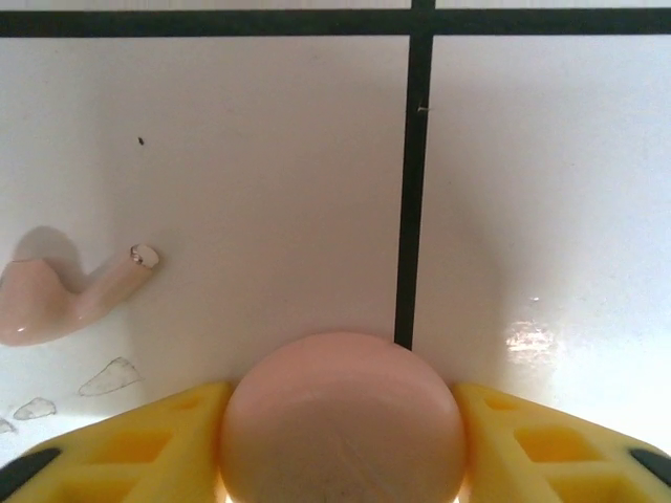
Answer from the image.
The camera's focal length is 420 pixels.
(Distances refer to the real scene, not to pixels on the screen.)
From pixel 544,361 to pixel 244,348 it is 65mm.
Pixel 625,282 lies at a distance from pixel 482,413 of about 40mm.
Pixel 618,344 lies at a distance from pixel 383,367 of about 54mm.
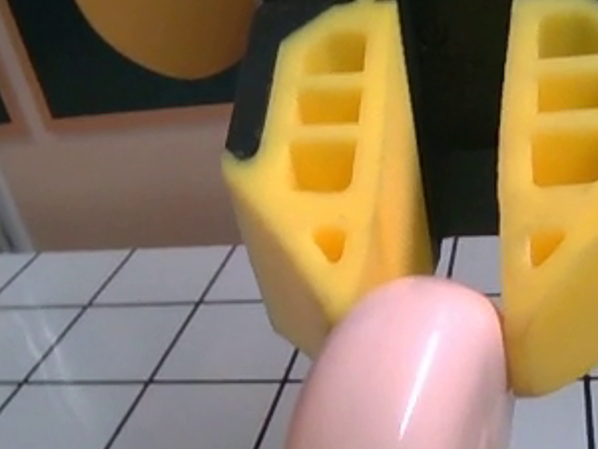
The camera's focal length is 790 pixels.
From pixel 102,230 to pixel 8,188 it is 101mm.
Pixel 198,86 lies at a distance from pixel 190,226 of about 143mm.
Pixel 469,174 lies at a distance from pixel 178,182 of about 637mm.
